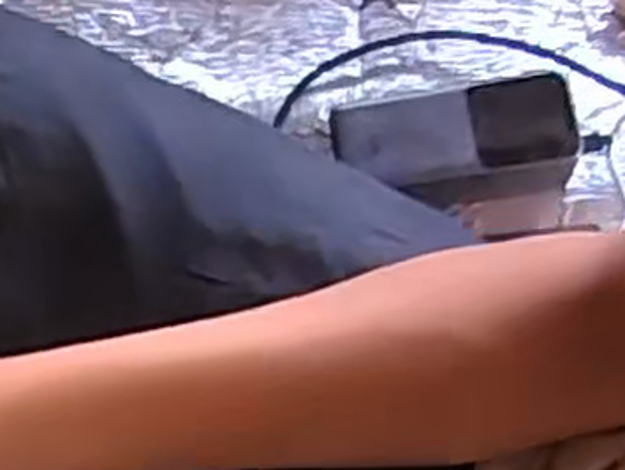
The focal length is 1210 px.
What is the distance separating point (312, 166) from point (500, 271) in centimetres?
13.8

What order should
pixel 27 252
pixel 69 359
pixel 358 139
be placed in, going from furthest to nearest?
1. pixel 358 139
2. pixel 27 252
3. pixel 69 359

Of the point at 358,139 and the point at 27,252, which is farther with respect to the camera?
the point at 358,139

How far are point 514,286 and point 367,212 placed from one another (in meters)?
0.11

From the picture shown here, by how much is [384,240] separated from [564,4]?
0.26m

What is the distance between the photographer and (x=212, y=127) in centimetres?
55.7

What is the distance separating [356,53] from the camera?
71.6 cm

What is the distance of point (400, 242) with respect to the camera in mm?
543

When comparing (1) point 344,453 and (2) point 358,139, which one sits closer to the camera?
(1) point 344,453

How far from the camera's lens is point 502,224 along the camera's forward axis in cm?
68.6

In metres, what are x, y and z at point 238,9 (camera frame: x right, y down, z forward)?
(-0.044, -0.133, 0.728)

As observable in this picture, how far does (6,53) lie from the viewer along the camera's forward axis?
0.52 m

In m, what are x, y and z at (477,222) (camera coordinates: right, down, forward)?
(0.092, -0.007, 0.686)

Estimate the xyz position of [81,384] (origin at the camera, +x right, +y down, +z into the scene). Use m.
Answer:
(-0.079, 0.051, 0.412)

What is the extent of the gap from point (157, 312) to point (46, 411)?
0.10 metres

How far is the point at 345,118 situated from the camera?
65.6 cm

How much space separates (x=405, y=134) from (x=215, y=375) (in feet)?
0.83

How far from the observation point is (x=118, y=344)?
42.8 centimetres

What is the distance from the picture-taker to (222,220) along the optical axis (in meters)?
0.52

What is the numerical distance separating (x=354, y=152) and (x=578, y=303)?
0.724 feet

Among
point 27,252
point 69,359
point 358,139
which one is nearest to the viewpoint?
point 69,359

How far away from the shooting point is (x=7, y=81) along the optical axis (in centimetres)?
51.7
